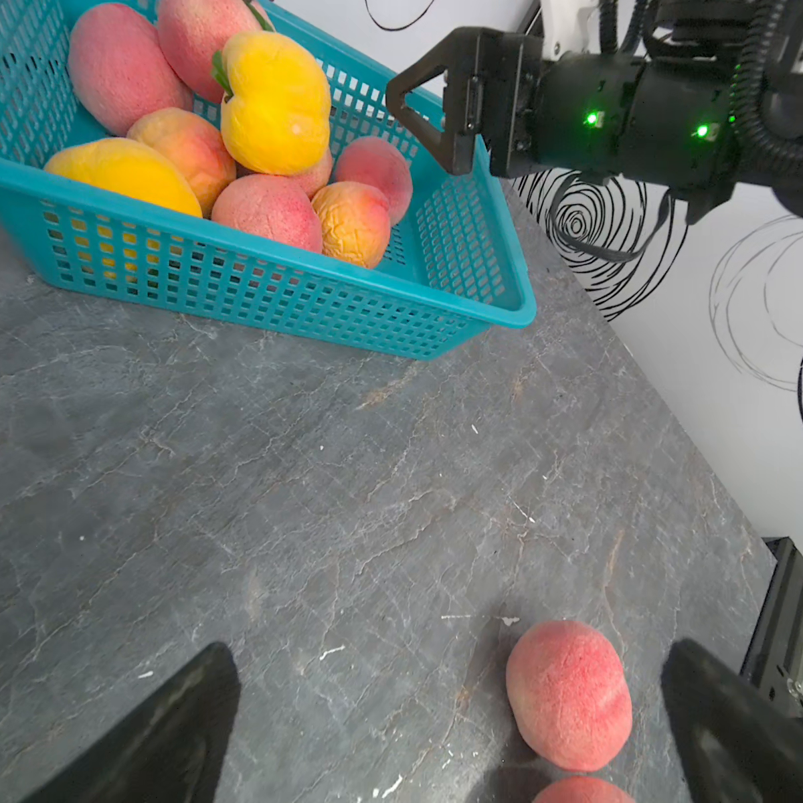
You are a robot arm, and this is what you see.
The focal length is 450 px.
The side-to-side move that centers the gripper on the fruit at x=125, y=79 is 0.218 m to the left.
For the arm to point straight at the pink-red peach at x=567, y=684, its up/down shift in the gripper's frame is 0.168 m down.
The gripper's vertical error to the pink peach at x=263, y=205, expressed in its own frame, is 0.065 m up.
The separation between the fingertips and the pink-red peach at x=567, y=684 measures 0.210 m.
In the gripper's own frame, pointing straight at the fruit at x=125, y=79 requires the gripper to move up.
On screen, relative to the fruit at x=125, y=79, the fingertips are lower.
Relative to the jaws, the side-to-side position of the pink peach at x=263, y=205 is 0.123 m to the left.
